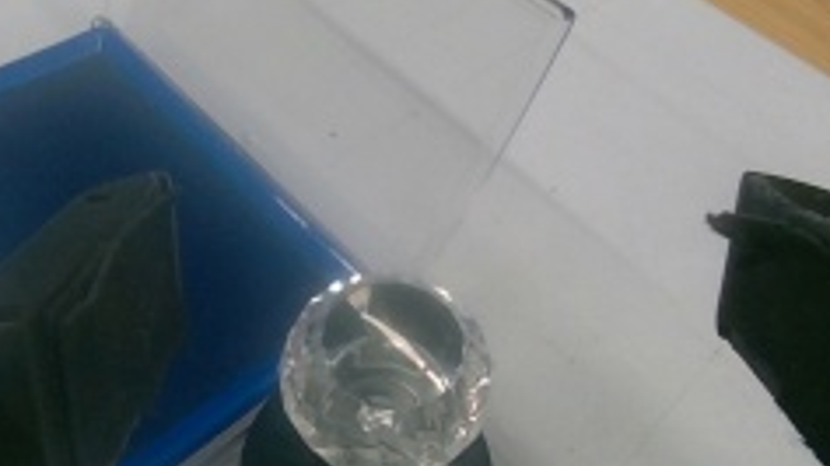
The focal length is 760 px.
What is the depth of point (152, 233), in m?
0.087
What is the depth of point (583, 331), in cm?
21.4
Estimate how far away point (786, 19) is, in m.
0.364
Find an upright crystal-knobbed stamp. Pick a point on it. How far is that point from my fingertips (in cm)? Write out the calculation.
Where the fingertips would meet: at (451, 240), depth ≈ 11.2 cm
Upright crystal-knobbed stamp: at (379, 450), depth ≈ 11.6 cm
Ahead = object depth − fingertip depth = 11.6 − 11.2 = 0.4 cm
Right of the fingertips ≈ -1.0 cm
Down from the fingertips ≈ 3.2 cm
Total distance = √(ahead² + right² + down²) = √(0.4² + (-1.0)² + 3.2²) = 3.4 cm
